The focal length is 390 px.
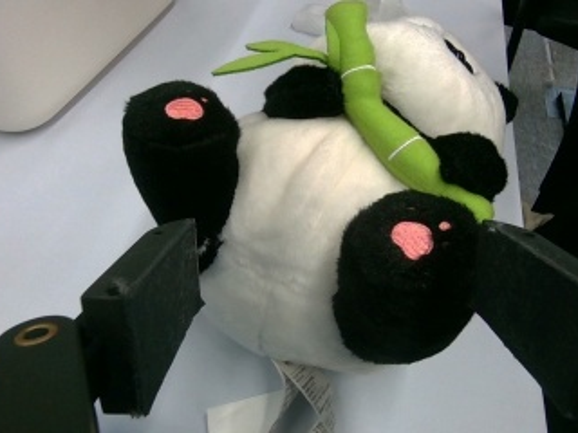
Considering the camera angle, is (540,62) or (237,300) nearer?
(237,300)

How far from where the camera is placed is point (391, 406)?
20.9cm

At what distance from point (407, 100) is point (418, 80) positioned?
11mm

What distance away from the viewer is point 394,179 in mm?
163

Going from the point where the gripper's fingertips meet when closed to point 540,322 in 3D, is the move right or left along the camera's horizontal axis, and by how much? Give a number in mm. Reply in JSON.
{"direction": "right", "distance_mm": 37}

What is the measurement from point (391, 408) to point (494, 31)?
1.264 feet

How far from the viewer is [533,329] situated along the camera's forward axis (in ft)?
0.256

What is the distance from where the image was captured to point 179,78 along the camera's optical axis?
1.158 ft

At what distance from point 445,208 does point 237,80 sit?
11.26 inches

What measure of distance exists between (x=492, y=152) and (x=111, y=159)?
261 millimetres

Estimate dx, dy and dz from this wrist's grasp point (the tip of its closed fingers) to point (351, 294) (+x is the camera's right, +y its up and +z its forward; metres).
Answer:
(0.007, -0.019, 0.017)

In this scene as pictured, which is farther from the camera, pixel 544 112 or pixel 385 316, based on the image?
pixel 544 112

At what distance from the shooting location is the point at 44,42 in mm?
283

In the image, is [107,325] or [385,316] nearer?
[107,325]

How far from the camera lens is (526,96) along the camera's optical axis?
1341mm

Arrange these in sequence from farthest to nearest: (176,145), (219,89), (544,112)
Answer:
(544,112)
(219,89)
(176,145)

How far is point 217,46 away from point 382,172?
282 mm

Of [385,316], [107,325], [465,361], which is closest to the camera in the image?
[107,325]

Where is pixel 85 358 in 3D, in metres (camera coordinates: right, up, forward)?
(-0.033, -0.023, 0.064)

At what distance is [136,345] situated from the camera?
2.72 inches

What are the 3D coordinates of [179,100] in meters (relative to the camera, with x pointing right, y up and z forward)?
(-0.043, 0.046, 0.154)

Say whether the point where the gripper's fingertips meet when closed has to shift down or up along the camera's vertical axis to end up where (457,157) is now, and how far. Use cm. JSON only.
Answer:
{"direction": "up", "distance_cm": 3.1}

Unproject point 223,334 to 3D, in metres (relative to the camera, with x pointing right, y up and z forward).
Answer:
(-0.038, -0.069, 0.230)

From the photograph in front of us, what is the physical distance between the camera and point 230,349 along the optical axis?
0.741ft

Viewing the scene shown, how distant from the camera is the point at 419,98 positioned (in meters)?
0.189

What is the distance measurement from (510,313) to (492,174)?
8.6cm

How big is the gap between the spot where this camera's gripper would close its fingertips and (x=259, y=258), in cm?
5.2
